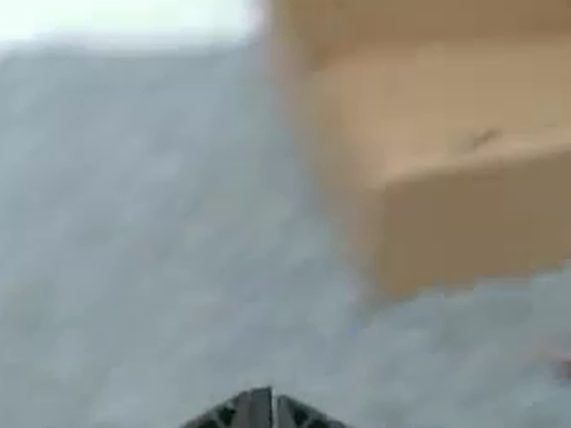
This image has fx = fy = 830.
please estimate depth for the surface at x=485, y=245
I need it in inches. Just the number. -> 12.8
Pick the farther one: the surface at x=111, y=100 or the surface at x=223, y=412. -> surface at x=111, y=100
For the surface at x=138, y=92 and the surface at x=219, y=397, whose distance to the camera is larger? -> surface at x=138, y=92
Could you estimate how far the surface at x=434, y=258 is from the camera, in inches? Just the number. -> 12.8
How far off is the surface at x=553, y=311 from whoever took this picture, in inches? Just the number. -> 12.9
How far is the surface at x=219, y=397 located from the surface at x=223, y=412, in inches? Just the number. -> 7.1
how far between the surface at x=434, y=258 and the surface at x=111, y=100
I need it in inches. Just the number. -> 8.4
